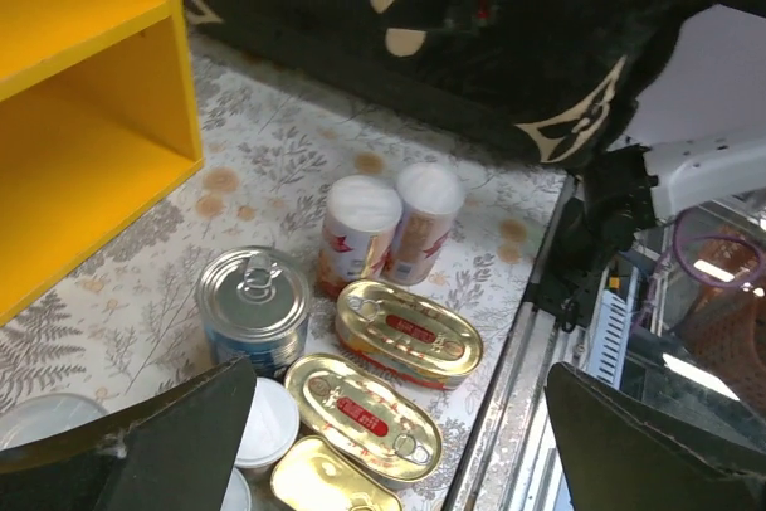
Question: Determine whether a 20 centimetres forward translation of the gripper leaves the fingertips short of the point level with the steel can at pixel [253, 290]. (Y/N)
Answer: N

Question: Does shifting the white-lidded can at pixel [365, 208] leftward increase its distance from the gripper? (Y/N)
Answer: Y

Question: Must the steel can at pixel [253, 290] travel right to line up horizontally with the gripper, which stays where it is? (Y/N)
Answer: Y

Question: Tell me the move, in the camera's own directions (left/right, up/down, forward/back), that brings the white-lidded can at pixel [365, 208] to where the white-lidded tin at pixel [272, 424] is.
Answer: 6 centimetres left, 17 centimetres down, 6 centimetres back

